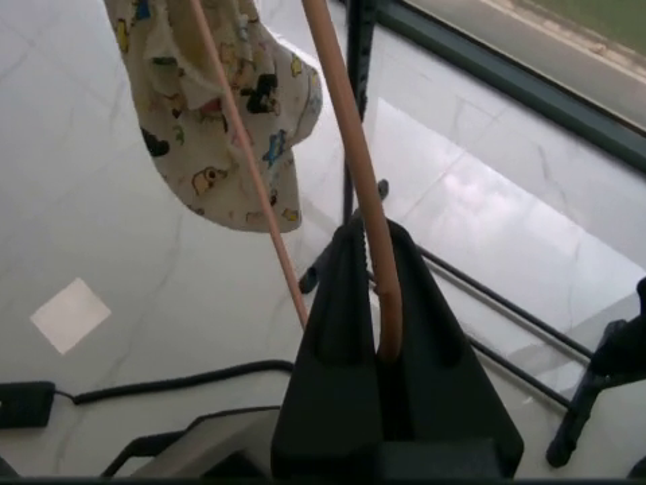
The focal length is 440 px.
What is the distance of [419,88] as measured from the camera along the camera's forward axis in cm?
116.7

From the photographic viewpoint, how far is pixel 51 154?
1160 millimetres

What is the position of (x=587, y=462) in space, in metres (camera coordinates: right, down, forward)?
(0.491, 0.408, 0.788)

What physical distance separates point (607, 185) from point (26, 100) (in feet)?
5.09

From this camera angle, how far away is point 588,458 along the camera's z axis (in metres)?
0.79

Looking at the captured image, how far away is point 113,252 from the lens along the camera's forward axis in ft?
3.44

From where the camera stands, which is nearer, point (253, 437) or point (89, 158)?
point (253, 437)

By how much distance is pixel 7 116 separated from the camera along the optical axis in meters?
1.22

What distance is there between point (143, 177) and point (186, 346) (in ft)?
1.50

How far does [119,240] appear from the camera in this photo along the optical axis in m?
1.06

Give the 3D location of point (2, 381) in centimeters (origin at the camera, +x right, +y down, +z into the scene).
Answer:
(-69.1, 30.0, 94.0)

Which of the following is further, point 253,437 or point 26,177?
point 26,177

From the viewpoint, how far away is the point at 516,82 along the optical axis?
111.0 cm

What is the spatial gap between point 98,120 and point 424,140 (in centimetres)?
87.4

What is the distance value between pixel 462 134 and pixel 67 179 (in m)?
1.02

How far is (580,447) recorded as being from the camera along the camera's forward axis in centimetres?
79.7

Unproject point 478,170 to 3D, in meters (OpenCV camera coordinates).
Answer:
(0.379, -0.176, 1.050)

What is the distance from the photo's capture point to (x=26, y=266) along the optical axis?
3.414 feet

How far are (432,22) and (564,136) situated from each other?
49.1 centimetres

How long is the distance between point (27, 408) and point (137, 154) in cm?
63.8
